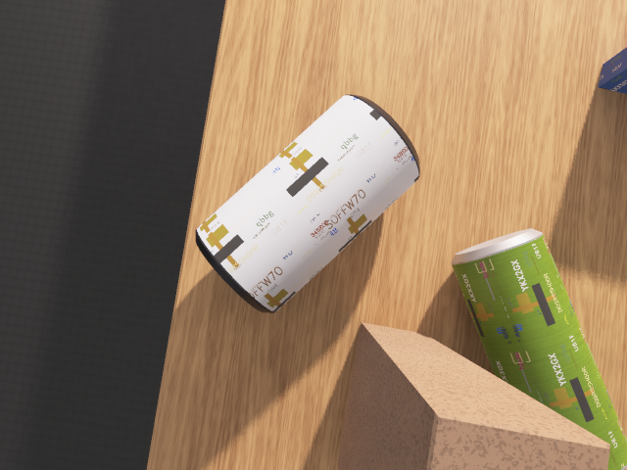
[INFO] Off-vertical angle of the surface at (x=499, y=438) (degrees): 90
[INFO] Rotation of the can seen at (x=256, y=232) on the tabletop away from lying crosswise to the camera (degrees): 43
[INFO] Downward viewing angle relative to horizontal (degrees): 85
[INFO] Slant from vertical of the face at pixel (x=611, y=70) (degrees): 0
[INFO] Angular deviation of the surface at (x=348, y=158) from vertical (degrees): 89
